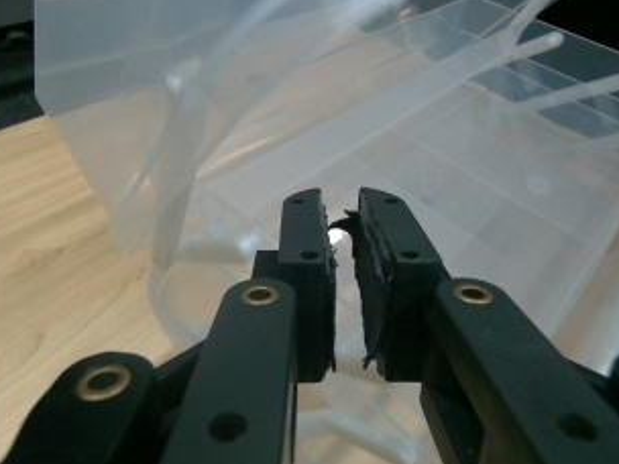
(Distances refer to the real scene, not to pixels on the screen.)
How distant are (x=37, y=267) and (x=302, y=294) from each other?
320mm

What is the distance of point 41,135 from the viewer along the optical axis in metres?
0.436

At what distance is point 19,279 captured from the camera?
32.2 cm

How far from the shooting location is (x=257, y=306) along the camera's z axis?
0.074 meters

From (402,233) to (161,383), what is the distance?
0.055m

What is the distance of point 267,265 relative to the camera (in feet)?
0.321

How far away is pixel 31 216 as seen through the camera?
363 millimetres

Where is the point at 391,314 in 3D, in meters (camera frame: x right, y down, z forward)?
(0.016, 0.016, 0.086)

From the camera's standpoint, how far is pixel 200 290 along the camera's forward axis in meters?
0.320

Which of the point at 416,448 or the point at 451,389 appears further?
the point at 416,448

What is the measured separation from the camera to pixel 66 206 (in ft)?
1.233

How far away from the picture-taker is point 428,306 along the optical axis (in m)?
0.084

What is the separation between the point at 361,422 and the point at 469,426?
0.729ft

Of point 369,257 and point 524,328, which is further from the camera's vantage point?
point 369,257

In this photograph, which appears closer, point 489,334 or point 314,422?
point 489,334

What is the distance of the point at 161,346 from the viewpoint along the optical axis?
299 mm

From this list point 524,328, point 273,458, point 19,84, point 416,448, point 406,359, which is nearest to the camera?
point 273,458

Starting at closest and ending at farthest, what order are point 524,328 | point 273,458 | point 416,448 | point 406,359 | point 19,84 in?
1. point 273,458
2. point 524,328
3. point 406,359
4. point 416,448
5. point 19,84

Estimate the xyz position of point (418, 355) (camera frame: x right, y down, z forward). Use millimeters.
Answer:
(22, 25, 89)

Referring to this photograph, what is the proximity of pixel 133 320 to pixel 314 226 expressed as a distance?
255 mm

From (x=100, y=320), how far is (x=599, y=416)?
31.6cm

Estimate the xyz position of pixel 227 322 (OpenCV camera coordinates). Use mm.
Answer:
(-13, 14, 70)

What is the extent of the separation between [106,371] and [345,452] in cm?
23.9
